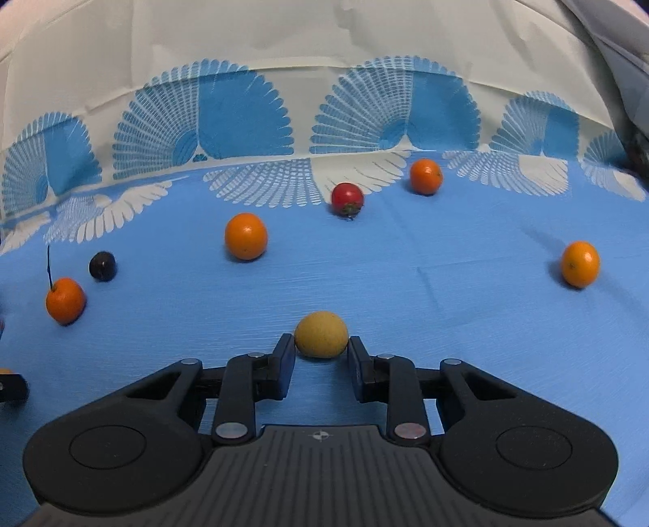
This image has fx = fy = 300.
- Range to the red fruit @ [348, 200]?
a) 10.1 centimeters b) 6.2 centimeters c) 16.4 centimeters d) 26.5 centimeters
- d
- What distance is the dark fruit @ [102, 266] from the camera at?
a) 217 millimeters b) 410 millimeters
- a
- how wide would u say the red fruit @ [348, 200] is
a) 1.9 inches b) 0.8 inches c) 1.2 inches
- c
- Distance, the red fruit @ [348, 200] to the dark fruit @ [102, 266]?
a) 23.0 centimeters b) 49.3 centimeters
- a
